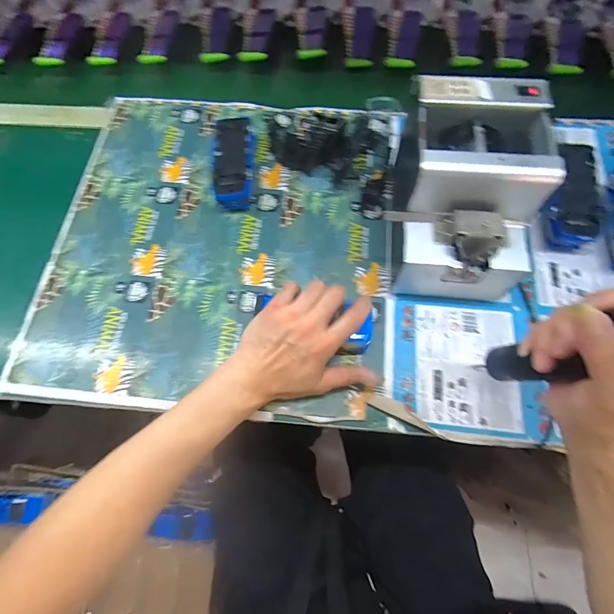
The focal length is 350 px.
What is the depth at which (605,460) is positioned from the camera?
0.818ft

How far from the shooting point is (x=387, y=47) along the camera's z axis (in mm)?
561

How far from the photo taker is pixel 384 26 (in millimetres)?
578

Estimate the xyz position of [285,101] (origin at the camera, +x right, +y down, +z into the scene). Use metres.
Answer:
(-0.037, -0.352, 0.604)

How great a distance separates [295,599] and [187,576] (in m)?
0.287

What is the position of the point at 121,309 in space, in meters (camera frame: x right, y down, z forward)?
(-0.226, 0.003, 0.428)

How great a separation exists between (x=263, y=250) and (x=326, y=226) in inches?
3.46

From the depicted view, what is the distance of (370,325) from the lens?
0.385m

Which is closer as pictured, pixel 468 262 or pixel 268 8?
pixel 468 262

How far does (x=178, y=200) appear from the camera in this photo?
48.4cm

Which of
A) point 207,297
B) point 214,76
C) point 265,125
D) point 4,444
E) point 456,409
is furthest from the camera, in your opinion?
point 4,444

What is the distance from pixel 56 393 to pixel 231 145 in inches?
14.28

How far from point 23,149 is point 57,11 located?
27.5 cm

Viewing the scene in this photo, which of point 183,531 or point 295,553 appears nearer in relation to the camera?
point 295,553

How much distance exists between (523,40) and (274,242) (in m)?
0.516

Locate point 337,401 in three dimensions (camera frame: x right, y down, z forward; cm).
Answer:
(3.3, 10.2, 38.1)

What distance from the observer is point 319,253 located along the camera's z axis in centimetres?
45.0

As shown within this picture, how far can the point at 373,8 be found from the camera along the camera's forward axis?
0.597 m

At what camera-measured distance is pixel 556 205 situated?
0.417 meters

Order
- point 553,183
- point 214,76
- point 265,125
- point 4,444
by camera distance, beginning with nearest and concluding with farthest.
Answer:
1. point 553,183
2. point 265,125
3. point 214,76
4. point 4,444

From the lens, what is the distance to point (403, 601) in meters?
0.408

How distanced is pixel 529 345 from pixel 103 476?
14.11 inches

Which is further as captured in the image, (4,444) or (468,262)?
(4,444)
